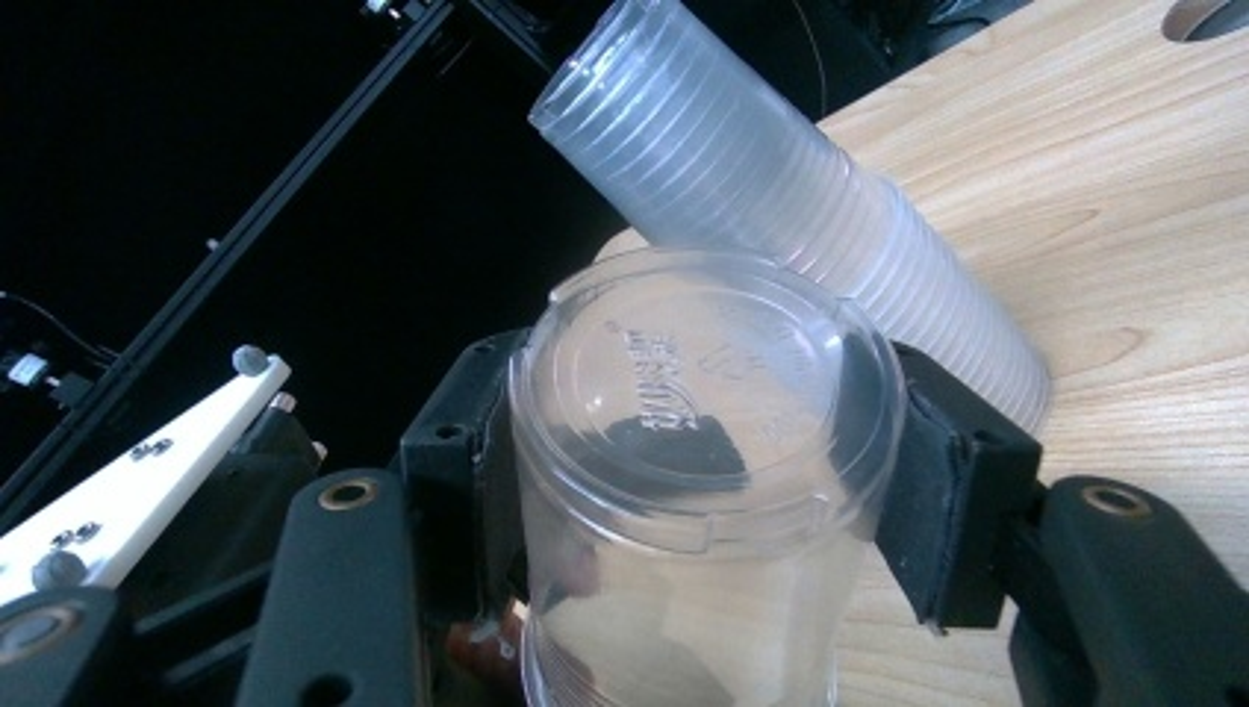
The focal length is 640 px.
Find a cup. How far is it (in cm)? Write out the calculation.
Location: (705, 378)
Edges: (519, 477), (888, 477)
Apparent size = 888 - 519 = 369 px
Real size: about 4.8 cm
Distance = focal length * real size / apparent size = 640 * 4.8 / 369 = 8.3 cm
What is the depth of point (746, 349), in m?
0.094
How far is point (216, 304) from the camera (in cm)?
96.9
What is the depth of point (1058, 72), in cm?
31.1
